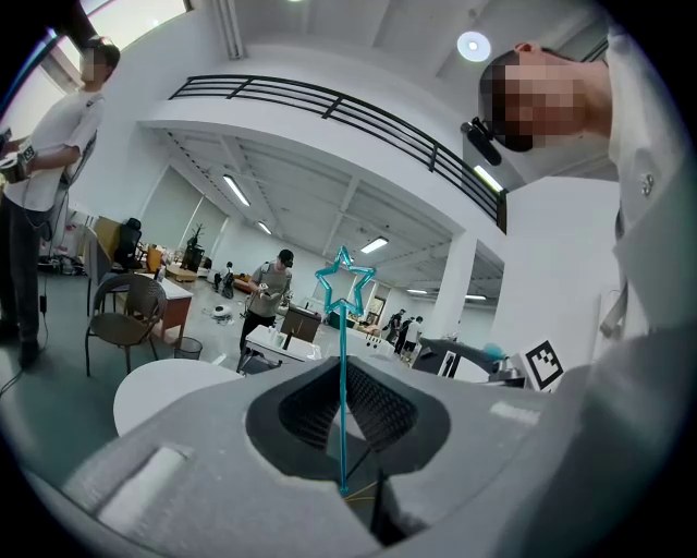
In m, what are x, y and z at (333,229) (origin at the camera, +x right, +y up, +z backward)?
(-0.231, 1.067, -3.621)

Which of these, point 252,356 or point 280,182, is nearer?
point 252,356

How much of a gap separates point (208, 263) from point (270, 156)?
4.262 m

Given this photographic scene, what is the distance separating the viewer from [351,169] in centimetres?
157.1

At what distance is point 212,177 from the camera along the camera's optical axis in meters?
3.133

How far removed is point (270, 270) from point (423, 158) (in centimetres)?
252.2

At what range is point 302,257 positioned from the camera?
5049 mm

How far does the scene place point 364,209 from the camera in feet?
8.931

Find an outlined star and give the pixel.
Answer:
(345, 280)

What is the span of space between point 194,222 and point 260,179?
2.900m

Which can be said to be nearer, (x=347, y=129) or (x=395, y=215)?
(x=347, y=129)

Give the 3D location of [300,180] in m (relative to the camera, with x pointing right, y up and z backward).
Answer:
(-0.737, 1.617, -2.475)

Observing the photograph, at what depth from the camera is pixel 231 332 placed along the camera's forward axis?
2.605 meters

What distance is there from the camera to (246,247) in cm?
455.8

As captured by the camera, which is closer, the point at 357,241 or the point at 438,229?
the point at 438,229

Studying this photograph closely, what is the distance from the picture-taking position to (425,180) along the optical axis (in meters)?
1.625

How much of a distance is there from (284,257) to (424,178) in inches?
75.49

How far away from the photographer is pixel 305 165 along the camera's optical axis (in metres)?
2.077
